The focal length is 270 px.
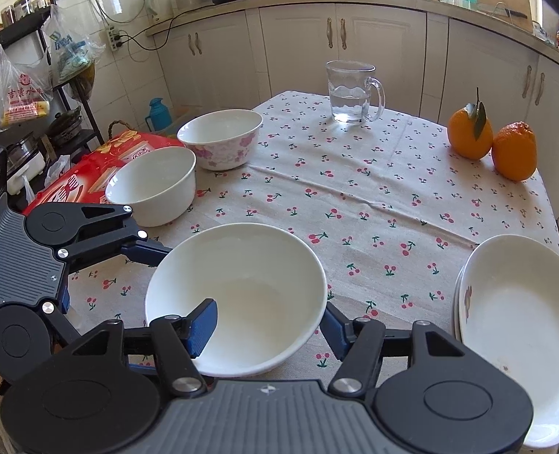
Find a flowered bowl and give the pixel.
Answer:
(222,138)

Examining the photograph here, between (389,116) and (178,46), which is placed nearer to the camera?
(389,116)

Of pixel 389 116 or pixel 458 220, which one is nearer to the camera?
pixel 458 220

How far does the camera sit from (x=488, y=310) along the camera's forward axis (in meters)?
0.17

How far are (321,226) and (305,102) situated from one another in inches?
13.56

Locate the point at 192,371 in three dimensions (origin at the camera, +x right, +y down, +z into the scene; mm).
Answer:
(-22, 36, 59)

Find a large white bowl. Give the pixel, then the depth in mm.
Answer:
(240, 284), 179 mm

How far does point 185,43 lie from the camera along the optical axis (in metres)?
1.30

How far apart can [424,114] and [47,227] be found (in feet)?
4.05

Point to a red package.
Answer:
(94, 168)

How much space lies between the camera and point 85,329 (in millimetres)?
195

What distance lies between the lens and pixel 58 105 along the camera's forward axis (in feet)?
3.37

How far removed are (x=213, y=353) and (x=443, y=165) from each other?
1.211 ft

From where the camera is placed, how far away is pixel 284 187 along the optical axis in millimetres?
313

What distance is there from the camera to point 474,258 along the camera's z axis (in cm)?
17.4

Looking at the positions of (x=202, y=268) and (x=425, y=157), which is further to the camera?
(x=425, y=157)

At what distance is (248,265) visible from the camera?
0.587 ft

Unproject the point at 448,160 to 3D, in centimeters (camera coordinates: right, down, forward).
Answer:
(25.2, -10.2, 34.0)

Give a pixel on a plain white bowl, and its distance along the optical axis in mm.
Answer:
[153, 185], 315 mm

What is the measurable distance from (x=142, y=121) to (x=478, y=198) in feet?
6.13

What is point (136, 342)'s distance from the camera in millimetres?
81
